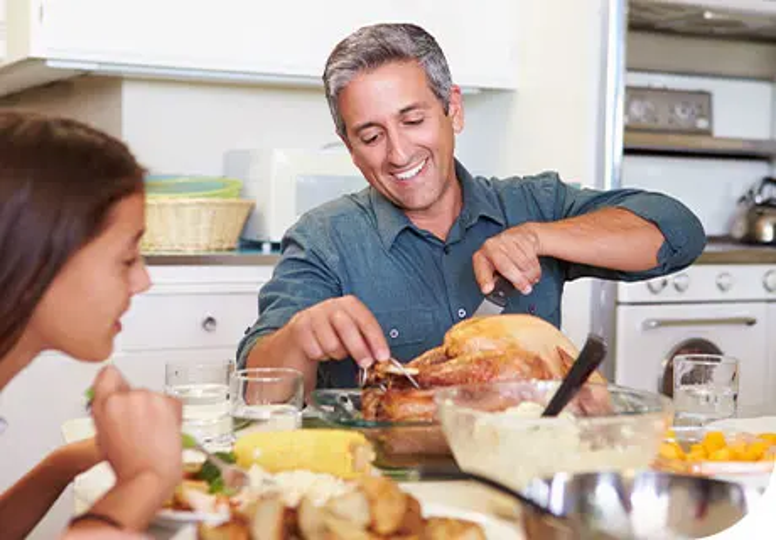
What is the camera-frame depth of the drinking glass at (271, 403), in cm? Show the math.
Opposite edges: (230, 400), (303, 400)
Real size across the line of sight ≈ 7.9 cm
Size in pixels = 303 - 230 = 73 px
Focal length ≈ 1130 px
Distance = focal length * real size / size in pixels = 1130 * 7.9 / 73 = 122.3 cm
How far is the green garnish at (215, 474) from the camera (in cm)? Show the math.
Opposite edges: (231, 457), (209, 491)
Real size across the line of sight ≈ 3.4 cm
Size in pixels = sqrt((231 - 209)^2 + (491 - 457)^2) = 40 px
Distance = focal length * real size / size in pixels = 1130 * 3.4 / 40 = 96.0 cm
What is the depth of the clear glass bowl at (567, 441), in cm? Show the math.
Opposite edges: (443, 435), (672, 411)
Real size across the line of sight ≈ 19.4 cm
Size in pixels = sqrt((672 - 443)^2 + (435 - 411)^2) = 230 px
Distance = focal length * real size / size in pixels = 1130 * 19.4 / 230 = 95.3 cm
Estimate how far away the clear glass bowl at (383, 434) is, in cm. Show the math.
Opposite edges: (311, 403), (453, 462)
Real size across the line of sight ≈ 15.2 cm
Size in pixels = sqrt((453 - 311)^2 + (462 - 403)^2) = 154 px
Distance = focal length * real size / size in pixels = 1130 * 15.2 / 154 = 111.5 cm
